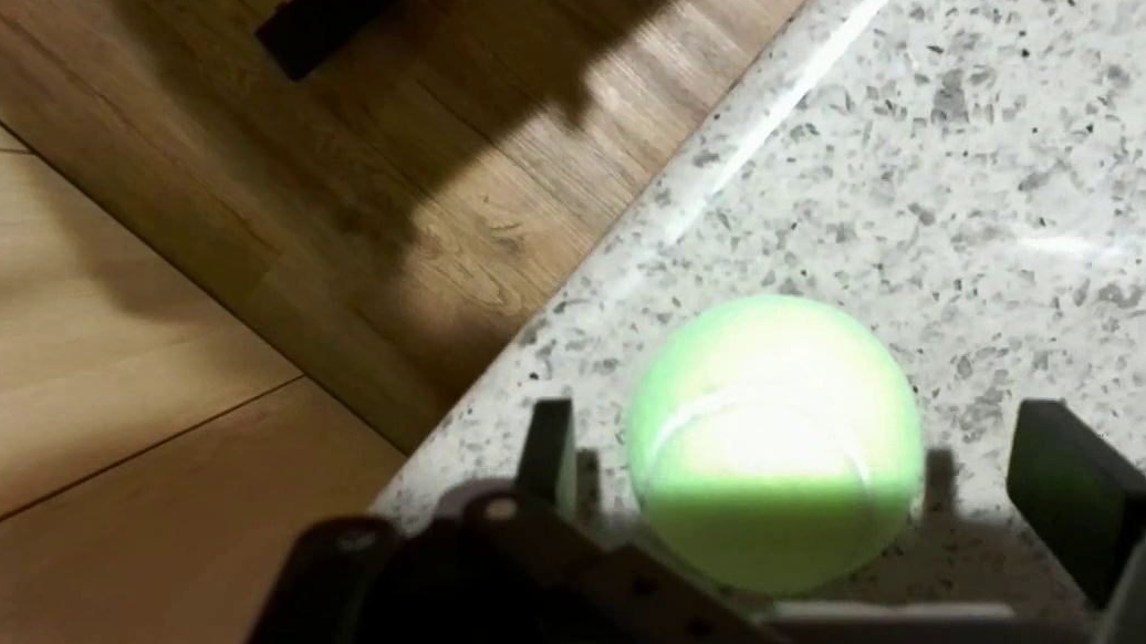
**Question:** Judging by the image, how wide do you think the tennis ball is in cm? Leave out the unit.
**Answer:** 6.4

